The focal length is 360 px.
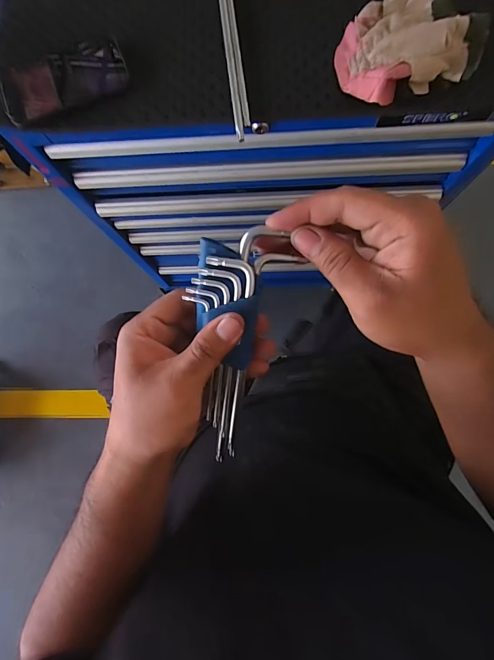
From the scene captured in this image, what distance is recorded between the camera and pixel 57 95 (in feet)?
1.402

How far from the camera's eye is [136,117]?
433 mm

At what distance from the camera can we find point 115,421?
237mm

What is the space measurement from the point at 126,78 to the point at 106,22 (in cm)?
8.8

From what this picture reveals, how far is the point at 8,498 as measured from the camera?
53.28 inches

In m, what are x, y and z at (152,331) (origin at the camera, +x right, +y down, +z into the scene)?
(-0.065, 0.001, 0.243)

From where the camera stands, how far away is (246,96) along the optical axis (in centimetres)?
42.3

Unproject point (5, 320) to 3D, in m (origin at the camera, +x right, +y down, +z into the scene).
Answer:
(-1.073, -0.041, 1.553)

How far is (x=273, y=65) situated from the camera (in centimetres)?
43.3

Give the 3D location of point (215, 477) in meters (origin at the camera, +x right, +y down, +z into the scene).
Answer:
(-0.028, 0.130, 0.317)

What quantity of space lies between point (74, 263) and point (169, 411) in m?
1.623

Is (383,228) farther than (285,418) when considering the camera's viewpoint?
No

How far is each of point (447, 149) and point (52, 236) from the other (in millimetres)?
1528

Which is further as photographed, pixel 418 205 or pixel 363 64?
pixel 363 64

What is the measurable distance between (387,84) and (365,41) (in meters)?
0.072

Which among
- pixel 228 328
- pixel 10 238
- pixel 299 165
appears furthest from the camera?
pixel 10 238

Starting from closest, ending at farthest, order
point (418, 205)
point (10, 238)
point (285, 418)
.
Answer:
point (418, 205) < point (285, 418) < point (10, 238)

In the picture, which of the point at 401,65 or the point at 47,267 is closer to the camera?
the point at 401,65

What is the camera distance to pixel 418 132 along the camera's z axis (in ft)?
1.560

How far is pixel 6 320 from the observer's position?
5.101ft

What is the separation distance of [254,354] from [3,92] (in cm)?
47.2

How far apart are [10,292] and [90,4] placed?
1.408 meters

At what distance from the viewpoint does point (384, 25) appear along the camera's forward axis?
419 millimetres
